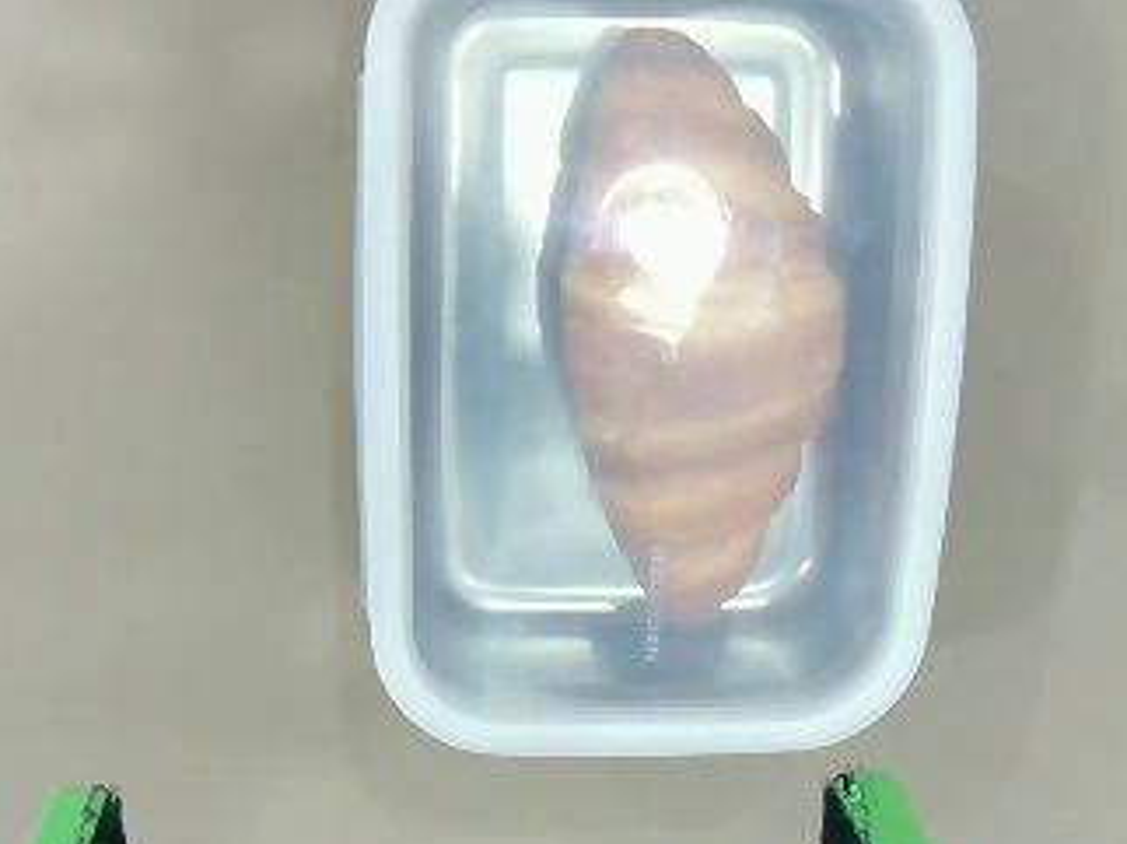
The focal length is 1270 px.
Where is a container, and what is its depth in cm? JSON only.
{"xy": [523, 639], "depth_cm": 35.1}
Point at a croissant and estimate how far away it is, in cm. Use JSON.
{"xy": [694, 306], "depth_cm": 28.1}
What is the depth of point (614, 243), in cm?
28.3
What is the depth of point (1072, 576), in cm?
34.3
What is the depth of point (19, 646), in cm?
35.7
